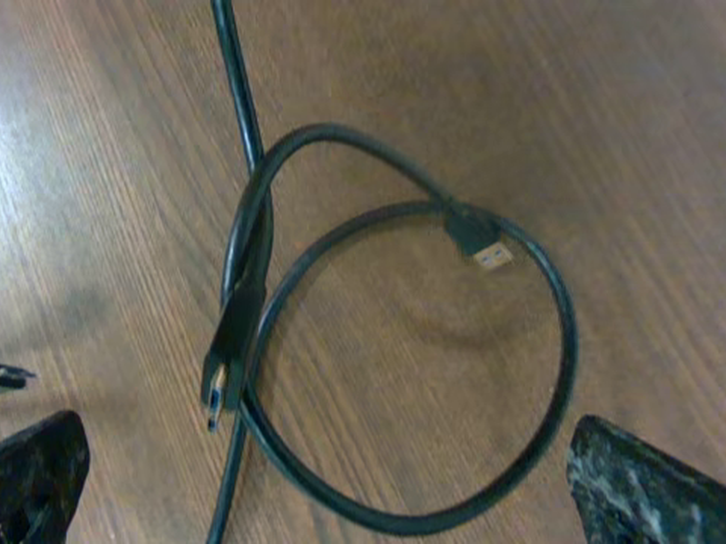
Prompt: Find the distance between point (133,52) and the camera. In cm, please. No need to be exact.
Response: 22

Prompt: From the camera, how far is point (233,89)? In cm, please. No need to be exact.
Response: 22

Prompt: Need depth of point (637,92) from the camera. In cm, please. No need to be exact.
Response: 24

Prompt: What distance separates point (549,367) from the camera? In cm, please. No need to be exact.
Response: 21

